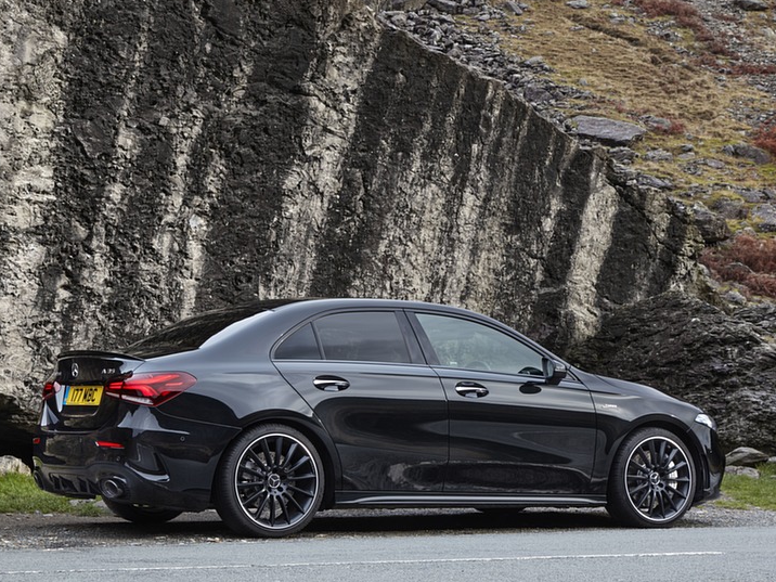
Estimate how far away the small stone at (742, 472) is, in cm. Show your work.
Endpoints: (725, 468), (759, 474)
Actual span ≈ 38.7 cm
Span in pixels = √((759 − 725)² + (474 − 468)²) = 35 px
Focal length ≈ 1220 px
Distance = focal length × actual span / span in pixels = 1220 × 38.7 / 35 = 1349.0 cm
